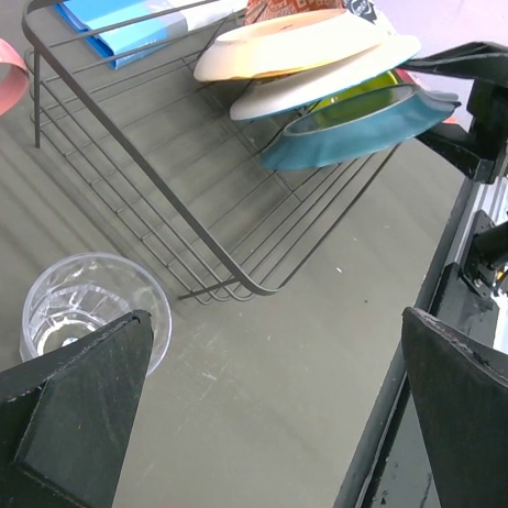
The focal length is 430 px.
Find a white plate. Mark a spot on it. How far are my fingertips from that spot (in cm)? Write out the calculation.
Where the fingertips would meet: pixel (274, 320), depth ≈ 14.9 cm
White plate: pixel (267, 98), depth ≈ 39.8 cm
Forward = object depth - fingertip depth = 39.8 - 14.9 = 24.9 cm
Right of the fingertips ≈ -0.5 cm
Down from the fingertips ≈ -17.4 cm
Distance = sqrt(forward^2 + right^2 + down^2) = sqrt(24.9^2 + (-0.5)^2 + (-17.4)^2) = 30.4 cm
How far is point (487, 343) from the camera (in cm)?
63.2
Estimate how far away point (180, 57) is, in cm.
49.3
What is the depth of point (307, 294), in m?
0.472
